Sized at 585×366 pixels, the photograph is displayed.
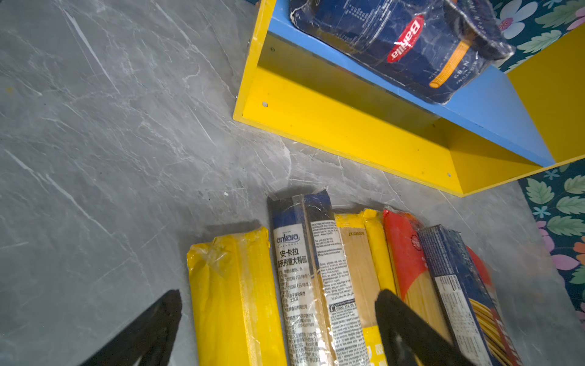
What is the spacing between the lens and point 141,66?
279mm

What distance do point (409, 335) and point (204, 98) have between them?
1.059 feet

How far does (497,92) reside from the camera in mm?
341

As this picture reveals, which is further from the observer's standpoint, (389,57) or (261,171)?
(261,171)

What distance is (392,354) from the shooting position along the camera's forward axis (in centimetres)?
8.3

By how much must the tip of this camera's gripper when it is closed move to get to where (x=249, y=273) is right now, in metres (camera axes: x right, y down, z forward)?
(-0.031, 0.033, 0.113)

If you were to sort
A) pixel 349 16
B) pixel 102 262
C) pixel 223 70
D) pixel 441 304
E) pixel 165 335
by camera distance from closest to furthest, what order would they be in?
pixel 165 335, pixel 349 16, pixel 102 262, pixel 441 304, pixel 223 70

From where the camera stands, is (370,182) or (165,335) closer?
(165,335)

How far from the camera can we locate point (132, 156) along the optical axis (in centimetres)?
23.4

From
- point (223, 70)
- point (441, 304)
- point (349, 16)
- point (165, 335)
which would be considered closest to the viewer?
point (165, 335)

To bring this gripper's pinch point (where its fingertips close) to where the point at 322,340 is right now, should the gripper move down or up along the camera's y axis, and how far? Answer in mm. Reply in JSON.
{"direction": "down", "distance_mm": 92}

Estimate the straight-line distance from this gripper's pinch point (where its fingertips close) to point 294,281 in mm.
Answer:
138

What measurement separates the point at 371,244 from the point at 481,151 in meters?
0.353

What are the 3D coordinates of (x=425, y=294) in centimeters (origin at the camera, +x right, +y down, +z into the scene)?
(17.8, 12.6, 25.0)

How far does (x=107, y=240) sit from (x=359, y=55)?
0.296m

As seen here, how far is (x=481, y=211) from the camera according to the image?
46.6 cm

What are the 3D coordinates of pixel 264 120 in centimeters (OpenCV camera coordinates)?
(-2.5, -9.0, 30.9)

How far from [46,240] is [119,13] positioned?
0.304 metres

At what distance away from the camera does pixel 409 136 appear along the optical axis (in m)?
0.442

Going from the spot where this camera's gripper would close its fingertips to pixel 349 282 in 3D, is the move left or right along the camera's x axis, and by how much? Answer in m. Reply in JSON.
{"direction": "right", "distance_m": 0.079}

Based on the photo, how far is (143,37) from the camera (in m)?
0.297

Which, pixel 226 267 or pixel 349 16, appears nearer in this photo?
pixel 349 16

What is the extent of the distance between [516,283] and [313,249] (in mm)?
496

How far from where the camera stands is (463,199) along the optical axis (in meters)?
0.455

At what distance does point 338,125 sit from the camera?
368 mm

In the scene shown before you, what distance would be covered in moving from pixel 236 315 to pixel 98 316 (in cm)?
11.8

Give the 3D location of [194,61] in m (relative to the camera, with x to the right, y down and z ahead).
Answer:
(-0.133, -0.179, 0.317)
